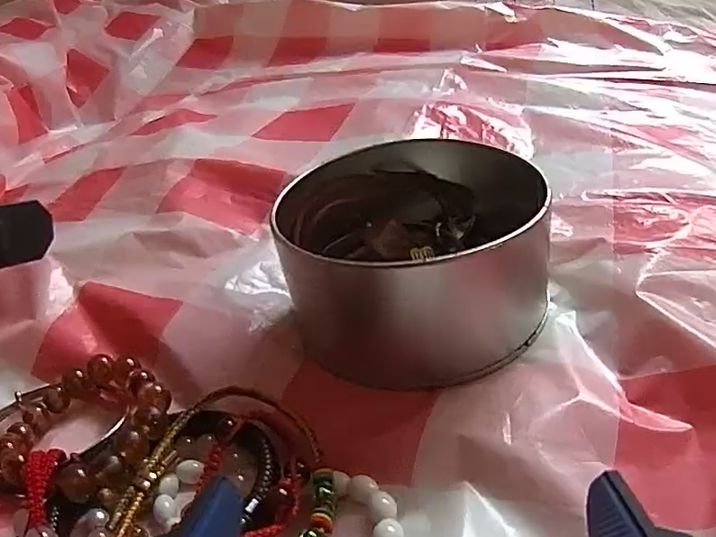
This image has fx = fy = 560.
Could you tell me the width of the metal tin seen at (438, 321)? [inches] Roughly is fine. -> around 3 inches
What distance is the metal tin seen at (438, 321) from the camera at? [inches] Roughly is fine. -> around 7 inches
